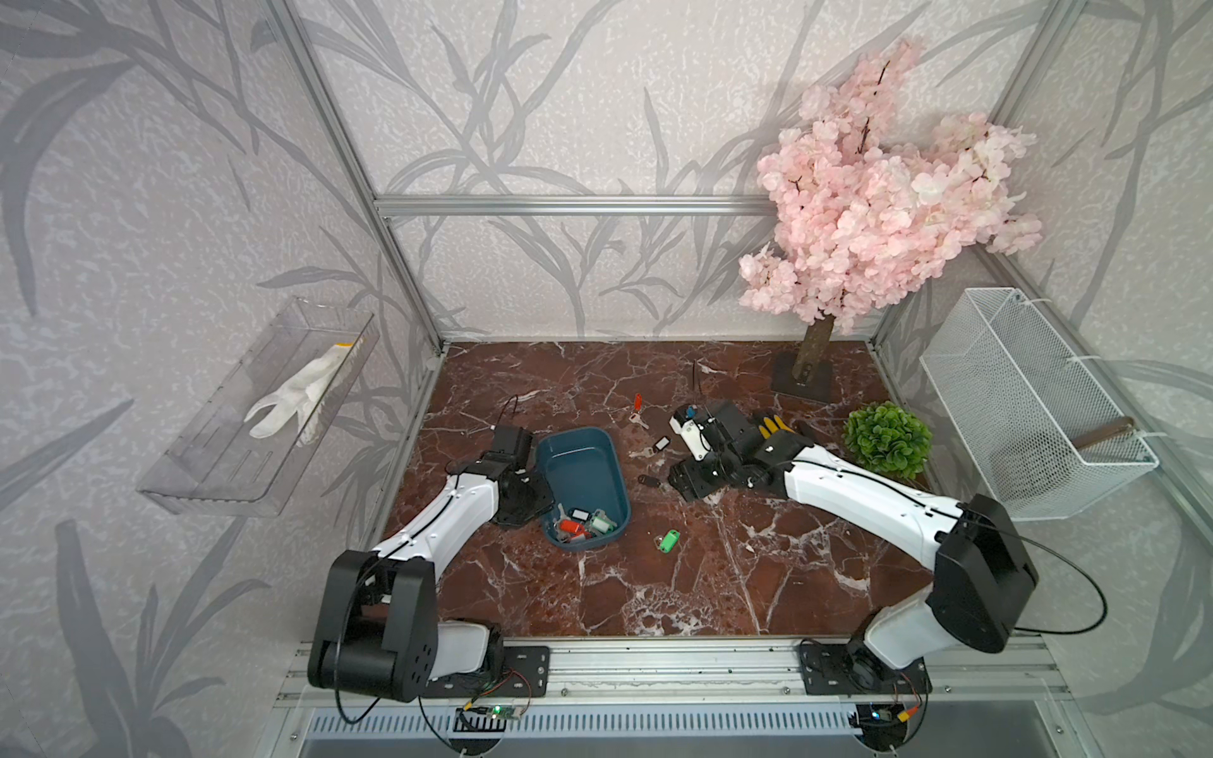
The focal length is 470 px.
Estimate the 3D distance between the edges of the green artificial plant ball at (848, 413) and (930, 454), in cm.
15.8
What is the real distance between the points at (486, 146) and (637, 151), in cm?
29.0
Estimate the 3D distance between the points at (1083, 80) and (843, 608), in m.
0.923
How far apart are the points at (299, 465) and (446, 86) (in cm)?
66.6
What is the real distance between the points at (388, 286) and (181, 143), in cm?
48.4
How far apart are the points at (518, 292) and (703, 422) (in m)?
0.691
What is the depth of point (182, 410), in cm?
58.2
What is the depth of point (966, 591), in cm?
43.0
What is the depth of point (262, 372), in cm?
70.5
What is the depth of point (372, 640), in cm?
43.1
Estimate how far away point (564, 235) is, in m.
1.039
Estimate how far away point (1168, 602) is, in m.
0.600
